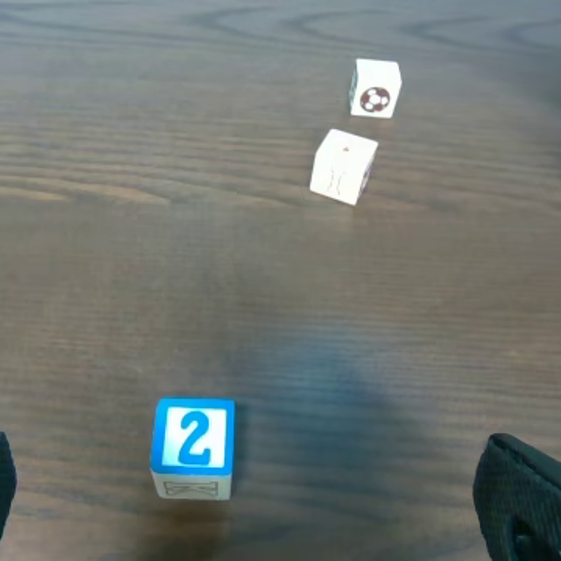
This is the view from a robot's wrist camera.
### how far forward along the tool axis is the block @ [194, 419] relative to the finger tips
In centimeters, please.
7.7

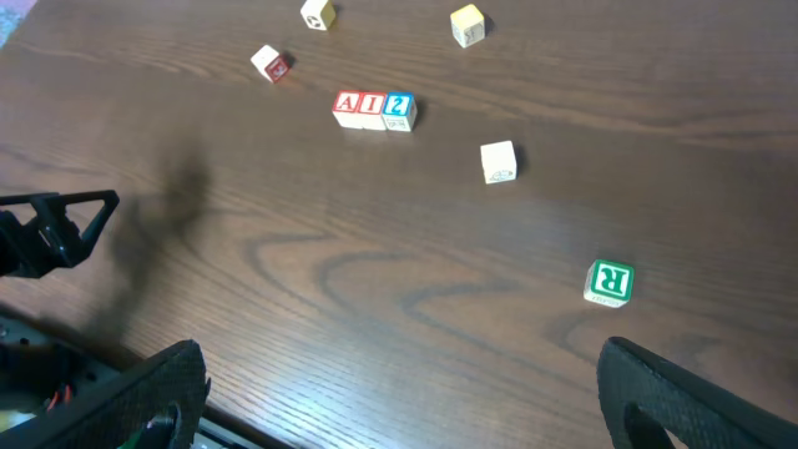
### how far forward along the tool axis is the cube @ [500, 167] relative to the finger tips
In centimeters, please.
30.6

